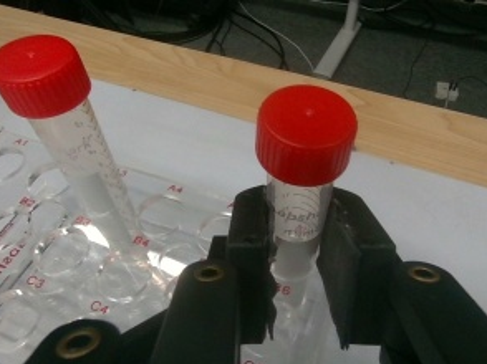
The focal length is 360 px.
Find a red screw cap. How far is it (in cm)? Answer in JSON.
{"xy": [37, 71], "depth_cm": 8.4}
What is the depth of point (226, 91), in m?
0.315
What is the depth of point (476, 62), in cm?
138.5
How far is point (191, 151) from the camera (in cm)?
24.3
